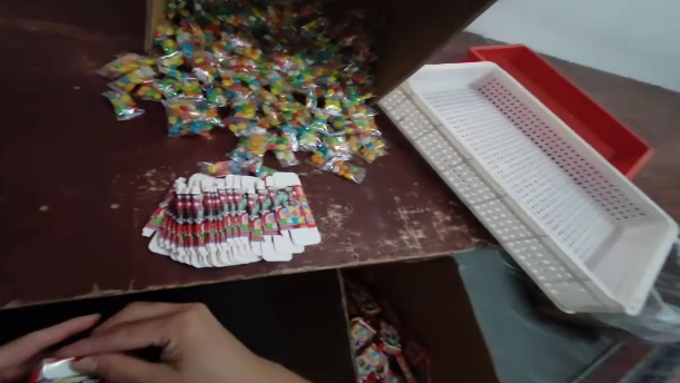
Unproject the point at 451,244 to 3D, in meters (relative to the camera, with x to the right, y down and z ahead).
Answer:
(0.173, 0.106, 0.598)

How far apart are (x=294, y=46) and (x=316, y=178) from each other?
1.157ft

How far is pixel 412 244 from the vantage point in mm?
557

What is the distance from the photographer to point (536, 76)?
3.704 ft

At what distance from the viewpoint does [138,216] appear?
37.8 cm

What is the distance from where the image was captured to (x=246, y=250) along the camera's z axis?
40.6cm

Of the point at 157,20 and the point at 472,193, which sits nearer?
the point at 157,20

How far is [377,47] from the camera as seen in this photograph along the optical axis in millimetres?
648

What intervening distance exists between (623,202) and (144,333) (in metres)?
0.978

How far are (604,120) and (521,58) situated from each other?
1.180ft

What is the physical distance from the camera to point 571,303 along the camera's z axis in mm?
624

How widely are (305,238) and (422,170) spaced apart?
0.302 metres

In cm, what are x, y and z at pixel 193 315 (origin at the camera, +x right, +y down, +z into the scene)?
(-10.9, 12.0, 26.6)

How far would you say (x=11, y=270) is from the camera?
0.303 m

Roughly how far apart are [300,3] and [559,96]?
0.946m

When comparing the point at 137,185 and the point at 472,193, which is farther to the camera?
the point at 472,193

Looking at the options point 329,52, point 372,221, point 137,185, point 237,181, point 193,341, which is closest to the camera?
point 193,341

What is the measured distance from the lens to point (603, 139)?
1170 millimetres

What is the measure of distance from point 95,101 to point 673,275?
199.5 centimetres

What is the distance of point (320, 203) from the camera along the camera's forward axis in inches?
20.07

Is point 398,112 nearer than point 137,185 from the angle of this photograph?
No

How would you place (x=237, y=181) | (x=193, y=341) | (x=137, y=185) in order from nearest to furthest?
(x=193, y=341) < (x=137, y=185) < (x=237, y=181)

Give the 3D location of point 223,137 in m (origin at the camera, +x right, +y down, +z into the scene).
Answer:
(-0.168, -0.102, 0.474)
